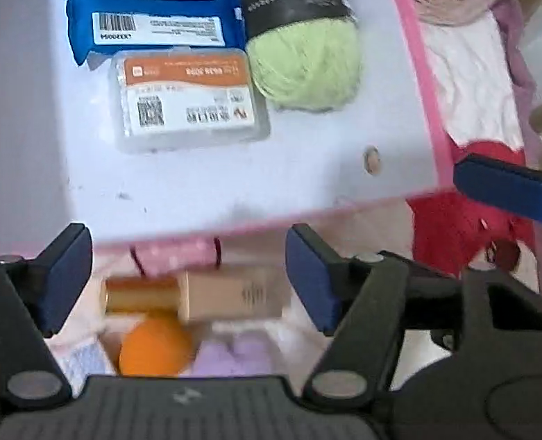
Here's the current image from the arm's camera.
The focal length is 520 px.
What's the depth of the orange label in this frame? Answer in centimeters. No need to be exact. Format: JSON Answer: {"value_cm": 30}
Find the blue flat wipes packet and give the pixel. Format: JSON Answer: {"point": [150, 5]}
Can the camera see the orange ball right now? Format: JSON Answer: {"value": true}
